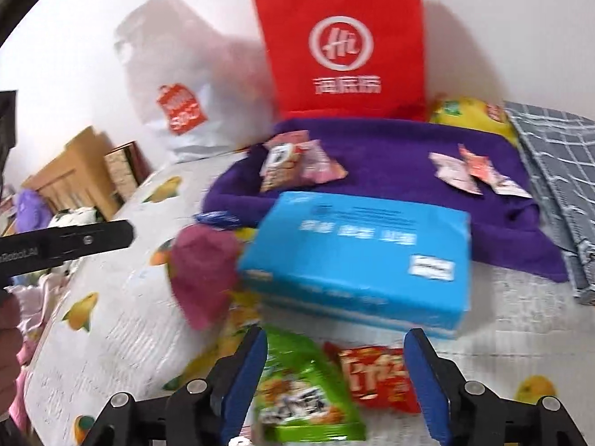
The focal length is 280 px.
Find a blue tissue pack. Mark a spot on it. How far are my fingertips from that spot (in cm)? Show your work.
Where the fingertips would meet: pixel (338, 338), depth ≈ 12.9 cm
Blue tissue pack: pixel (386, 263), depth ≈ 16.9 cm
Forward = object depth - fingertip depth = 16.9 - 12.9 = 4.0 cm
Right of the fingertips ≈ 3.0 cm
Down from the fingertips ≈ -3.5 cm
Distance = √(forward² + right² + down²) = √(4.0² + 3.0² + (-3.5)²) = 6.1 cm
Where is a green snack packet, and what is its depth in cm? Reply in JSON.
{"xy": [303, 401], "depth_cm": 13.6}
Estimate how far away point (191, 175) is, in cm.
40.5
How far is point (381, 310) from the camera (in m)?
0.173
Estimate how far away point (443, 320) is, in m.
0.160
